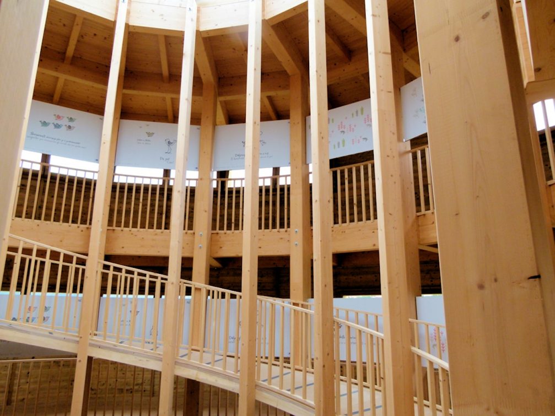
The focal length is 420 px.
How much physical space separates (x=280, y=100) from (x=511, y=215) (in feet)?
30.8

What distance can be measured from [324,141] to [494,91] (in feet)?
9.84

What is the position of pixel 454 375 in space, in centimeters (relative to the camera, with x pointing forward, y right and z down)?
(89, 38, 36)

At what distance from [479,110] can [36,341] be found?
596cm

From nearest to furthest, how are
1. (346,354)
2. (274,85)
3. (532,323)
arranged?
(532,323), (346,354), (274,85)

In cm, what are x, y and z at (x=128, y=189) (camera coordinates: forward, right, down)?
(1077, -382, -48)

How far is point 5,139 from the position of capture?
646 millimetres

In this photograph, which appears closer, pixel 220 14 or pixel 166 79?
pixel 220 14

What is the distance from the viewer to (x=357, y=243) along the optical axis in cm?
697

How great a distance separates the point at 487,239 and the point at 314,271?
9.58 ft

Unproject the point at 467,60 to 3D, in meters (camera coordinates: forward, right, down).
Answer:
(1.01, 0.46, -0.35)

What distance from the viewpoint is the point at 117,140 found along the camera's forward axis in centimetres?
840

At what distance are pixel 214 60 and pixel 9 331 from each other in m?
5.84

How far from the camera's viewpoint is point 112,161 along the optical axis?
26.4 feet

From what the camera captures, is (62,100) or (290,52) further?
(62,100)

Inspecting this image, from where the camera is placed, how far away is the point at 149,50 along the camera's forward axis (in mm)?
8102

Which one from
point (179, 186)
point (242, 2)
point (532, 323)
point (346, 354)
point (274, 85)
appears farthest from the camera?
point (274, 85)

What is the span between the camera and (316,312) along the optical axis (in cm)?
364

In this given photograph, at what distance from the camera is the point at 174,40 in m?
7.79

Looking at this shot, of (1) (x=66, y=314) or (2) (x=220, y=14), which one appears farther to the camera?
(2) (x=220, y=14)

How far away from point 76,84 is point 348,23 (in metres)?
6.08

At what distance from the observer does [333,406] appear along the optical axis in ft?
11.5

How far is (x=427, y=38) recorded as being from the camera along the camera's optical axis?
1.08m
